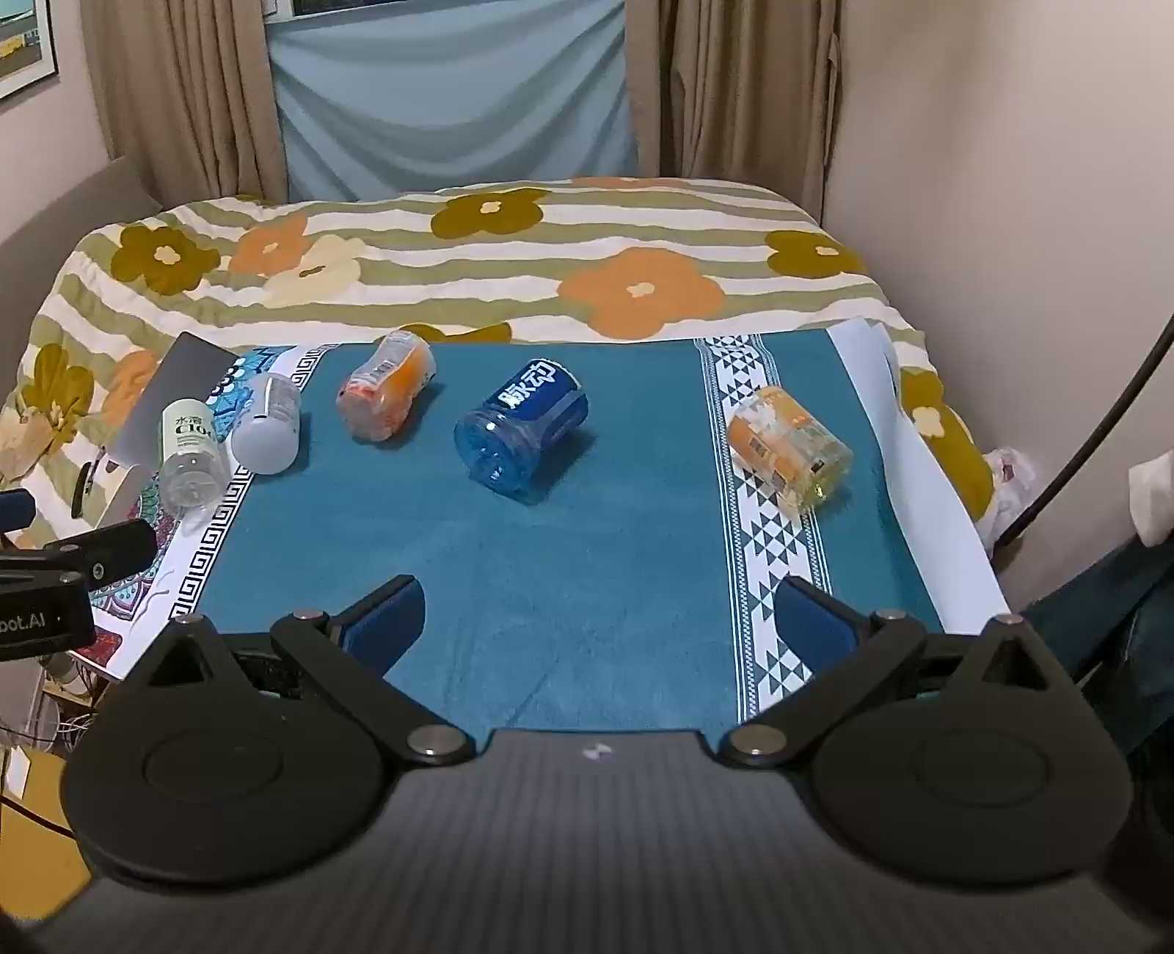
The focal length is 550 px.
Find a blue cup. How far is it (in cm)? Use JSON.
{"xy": [525, 439], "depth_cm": 36.7}
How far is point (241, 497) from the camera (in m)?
0.402
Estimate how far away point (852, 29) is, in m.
0.950
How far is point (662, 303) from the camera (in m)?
0.906
